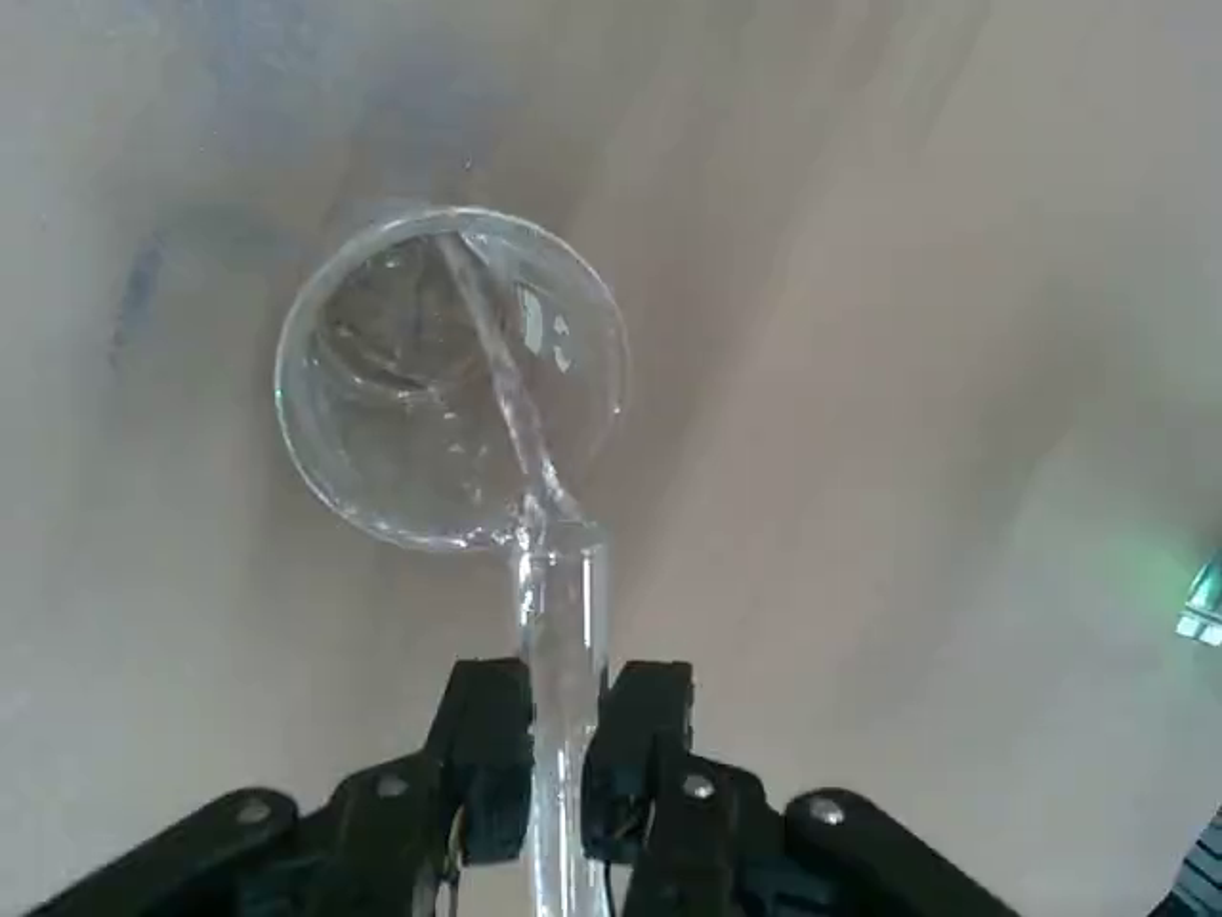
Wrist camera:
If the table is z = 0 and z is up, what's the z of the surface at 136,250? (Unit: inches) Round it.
0

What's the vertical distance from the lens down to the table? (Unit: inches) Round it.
10

